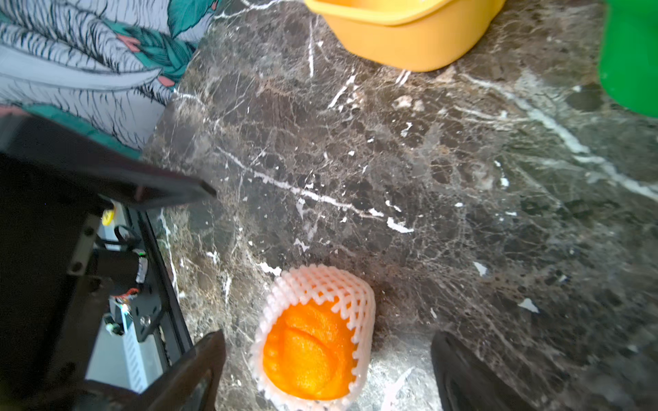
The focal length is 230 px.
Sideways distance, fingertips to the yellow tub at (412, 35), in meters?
0.056 meters right

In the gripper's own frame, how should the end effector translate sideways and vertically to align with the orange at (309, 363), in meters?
0.010 meters left and 0.037 meters down

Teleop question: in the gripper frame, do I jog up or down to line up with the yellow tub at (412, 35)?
up

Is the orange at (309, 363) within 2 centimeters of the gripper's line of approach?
no

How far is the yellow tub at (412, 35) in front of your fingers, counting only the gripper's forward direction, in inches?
~4.9 inches

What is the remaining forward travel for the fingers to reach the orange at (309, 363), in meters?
~0.015 meters

